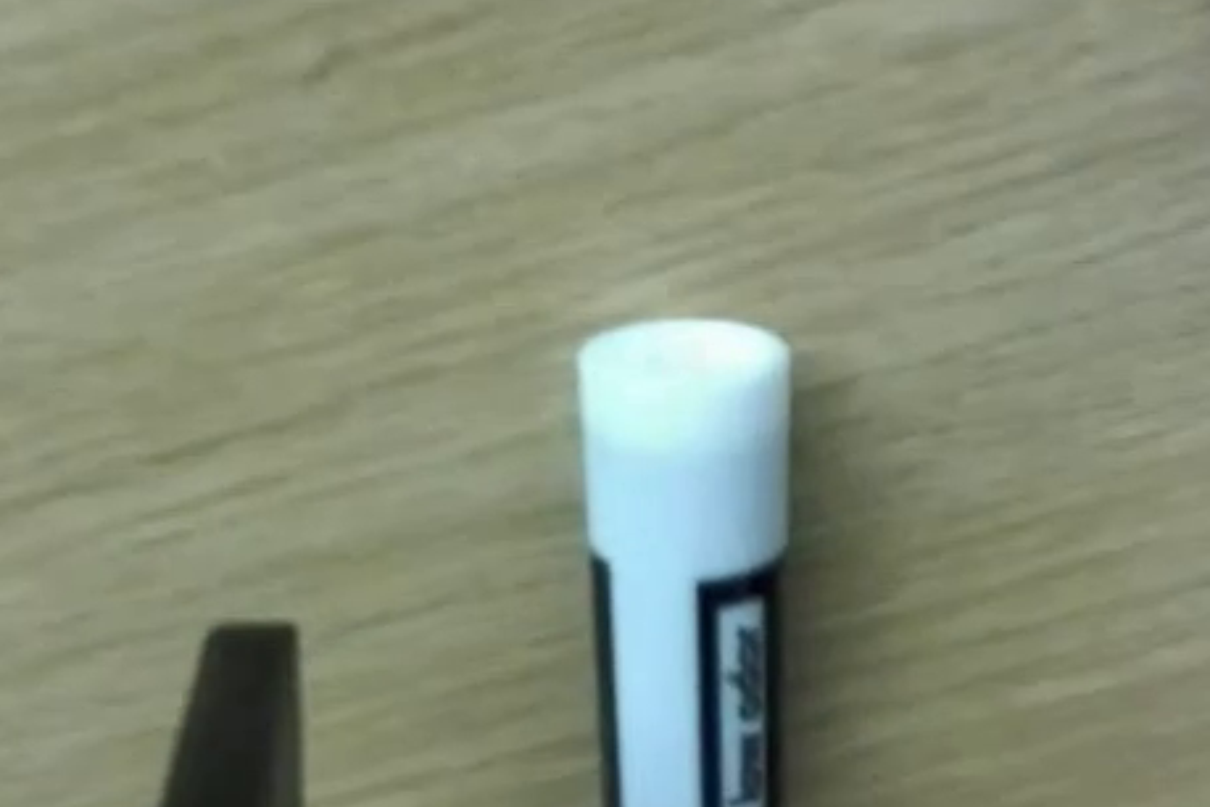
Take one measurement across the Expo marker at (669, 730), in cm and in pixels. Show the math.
Physical size ~ 1.5 cm
Edge pixels: (605, 730), (776, 730)
Apparent size = 776 - 605 = 171 px
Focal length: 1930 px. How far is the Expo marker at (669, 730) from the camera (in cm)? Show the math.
Depth = focal length * physical size / apparent size = 1930 * 1.5 / 171 = 16.9 cm
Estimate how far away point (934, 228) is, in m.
0.176
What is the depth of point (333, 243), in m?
0.175
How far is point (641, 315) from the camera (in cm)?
17.8
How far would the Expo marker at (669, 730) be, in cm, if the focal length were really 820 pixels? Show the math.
Depth = focal length * physical size / apparent size = 820 * 1.5 / 171 = 7.2 cm
